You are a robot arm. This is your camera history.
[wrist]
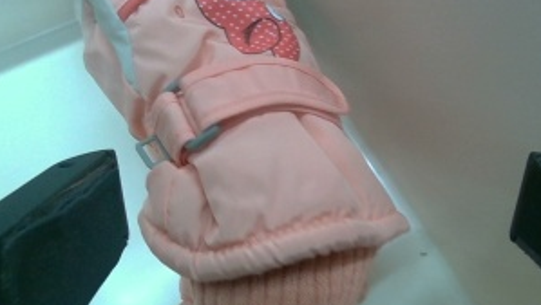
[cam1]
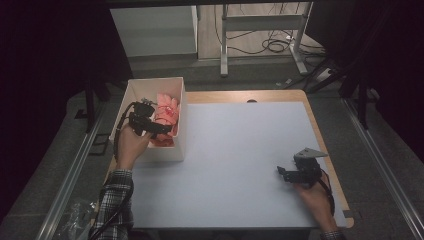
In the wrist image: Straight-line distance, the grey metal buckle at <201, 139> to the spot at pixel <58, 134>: 14.9 cm.
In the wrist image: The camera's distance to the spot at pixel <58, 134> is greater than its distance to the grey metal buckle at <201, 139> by 11.1 cm.
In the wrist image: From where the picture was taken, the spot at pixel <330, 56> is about 22.1 cm away.
